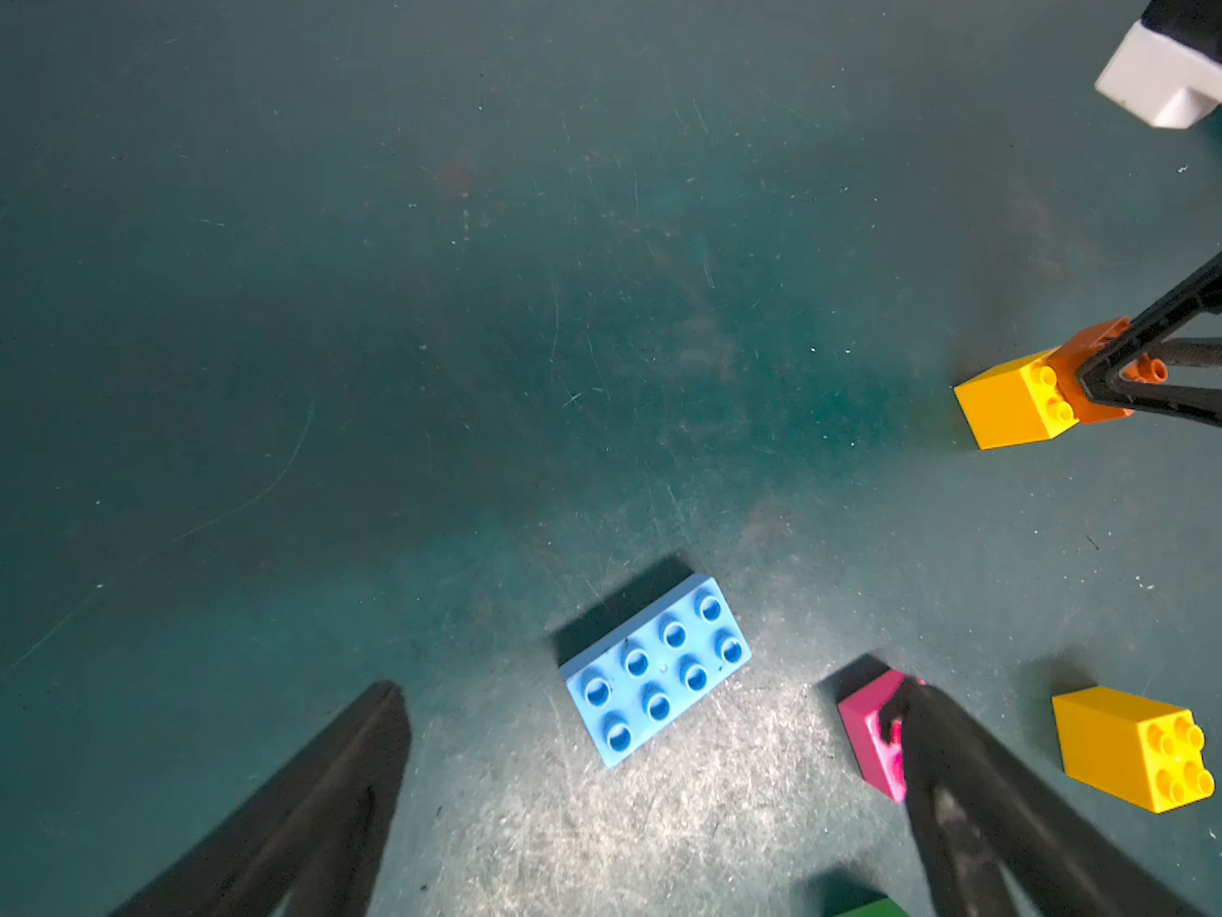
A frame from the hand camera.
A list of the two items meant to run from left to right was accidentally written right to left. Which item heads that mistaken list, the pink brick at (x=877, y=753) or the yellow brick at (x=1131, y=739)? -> the yellow brick
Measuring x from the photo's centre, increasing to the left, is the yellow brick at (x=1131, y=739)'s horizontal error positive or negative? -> negative
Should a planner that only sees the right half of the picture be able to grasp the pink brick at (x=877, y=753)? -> yes
